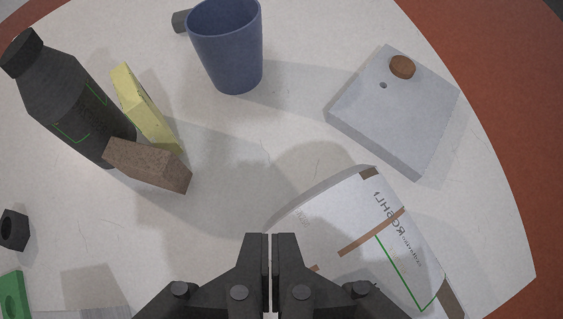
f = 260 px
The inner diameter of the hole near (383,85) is 0.7 centimetres.
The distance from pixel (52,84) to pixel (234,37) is 12.0 centimetres.
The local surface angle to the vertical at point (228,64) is 4°.
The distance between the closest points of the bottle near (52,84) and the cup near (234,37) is 7.6 centimetres.
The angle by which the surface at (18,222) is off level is 90°.
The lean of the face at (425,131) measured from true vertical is 90°.
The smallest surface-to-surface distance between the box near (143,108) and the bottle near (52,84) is 1.4 centimetres.
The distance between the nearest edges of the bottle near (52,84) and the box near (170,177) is 0.9 centimetres.
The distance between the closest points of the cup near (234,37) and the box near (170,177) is 7.1 centimetres.
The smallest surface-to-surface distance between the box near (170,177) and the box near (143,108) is 0.5 centimetres.
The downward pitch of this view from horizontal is 66°.
